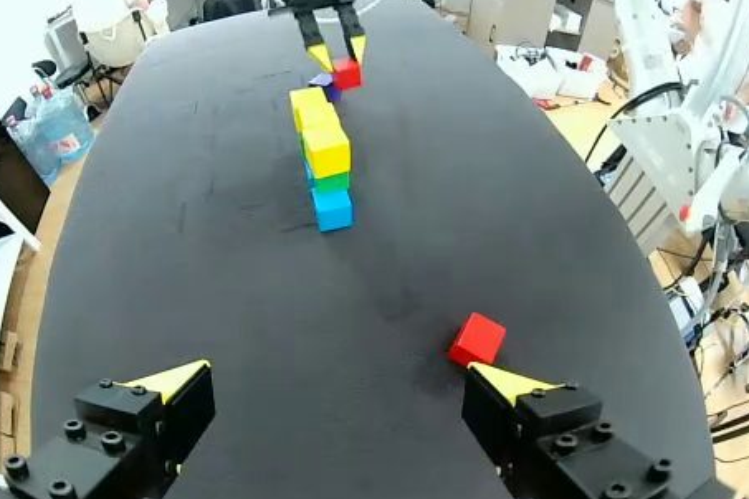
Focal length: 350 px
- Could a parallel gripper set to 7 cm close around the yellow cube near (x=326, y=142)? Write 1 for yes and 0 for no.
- 1
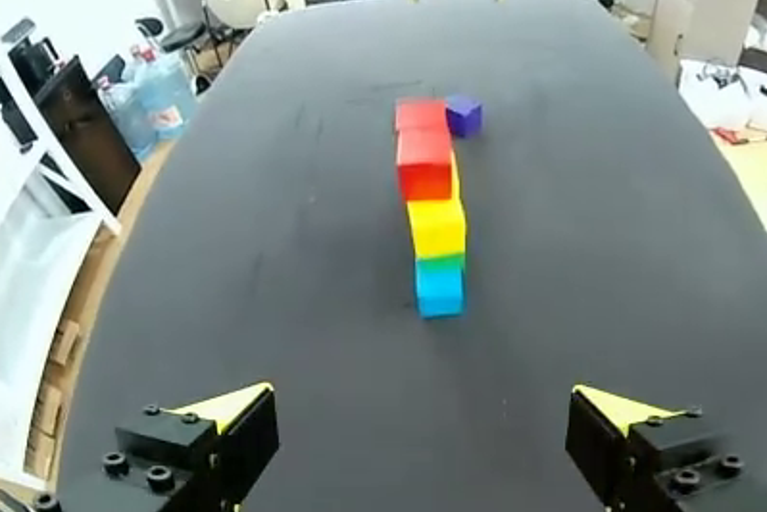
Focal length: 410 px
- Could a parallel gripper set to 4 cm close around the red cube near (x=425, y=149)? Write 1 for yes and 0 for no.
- 1
